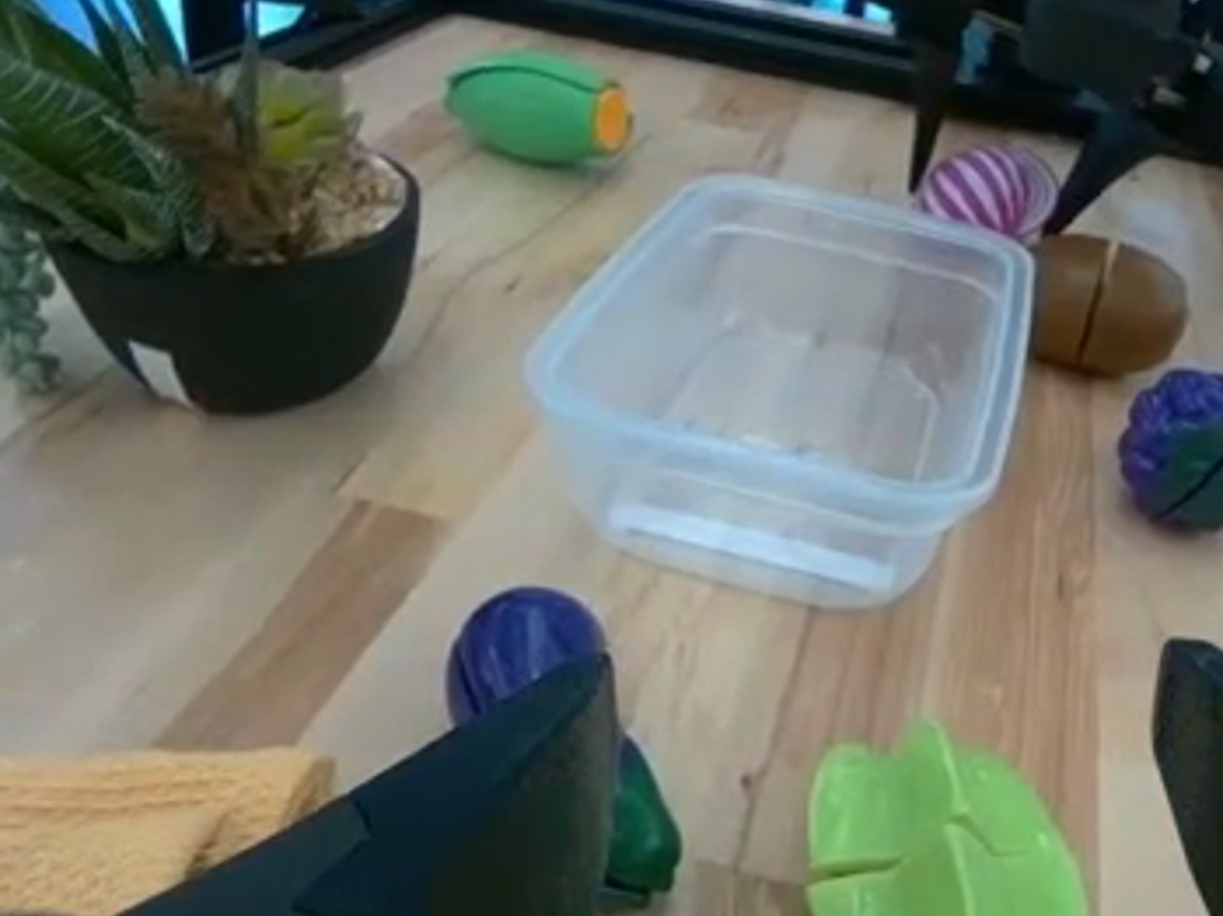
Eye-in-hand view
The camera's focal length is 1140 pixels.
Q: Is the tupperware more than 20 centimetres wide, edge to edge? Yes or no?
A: no
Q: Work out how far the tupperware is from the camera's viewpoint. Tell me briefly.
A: Roughly 39.4 centimetres from the viewpoint.
